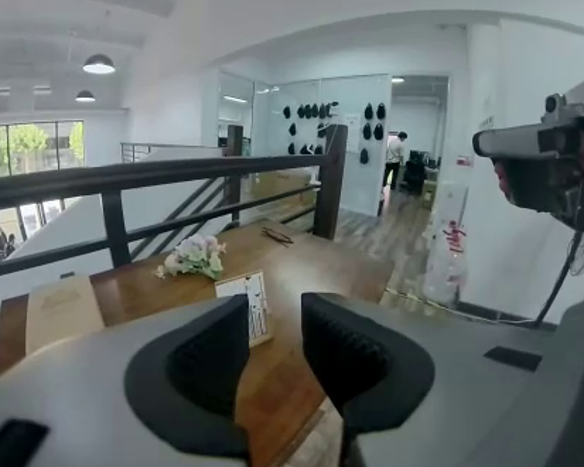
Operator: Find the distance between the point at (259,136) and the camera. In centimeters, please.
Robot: 410.2 cm.
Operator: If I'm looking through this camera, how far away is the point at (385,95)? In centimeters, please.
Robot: 282.7 cm or so.
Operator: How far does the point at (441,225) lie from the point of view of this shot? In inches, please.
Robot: 78.8 in, roughly.
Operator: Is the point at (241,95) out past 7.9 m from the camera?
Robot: no
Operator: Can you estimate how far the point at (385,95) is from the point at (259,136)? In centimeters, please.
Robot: Just about 255.4 cm.
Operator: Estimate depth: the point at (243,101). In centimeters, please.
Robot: It's 380.6 cm away.
